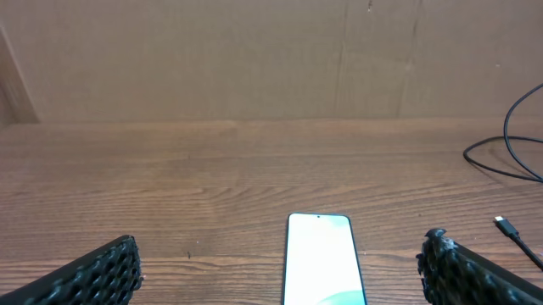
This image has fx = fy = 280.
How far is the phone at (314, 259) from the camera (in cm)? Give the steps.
Physical size ≈ 7.5 cm
Endpoints: (285, 259), (357, 259)
Size in the image = 357 - 285 = 72 px
Distance from the camera = focal length · physical size / size in the image = 280 · 7.5 / 72 = 29.2 cm
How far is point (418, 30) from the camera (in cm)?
54.9
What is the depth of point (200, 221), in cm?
34.4
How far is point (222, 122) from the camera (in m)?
0.61
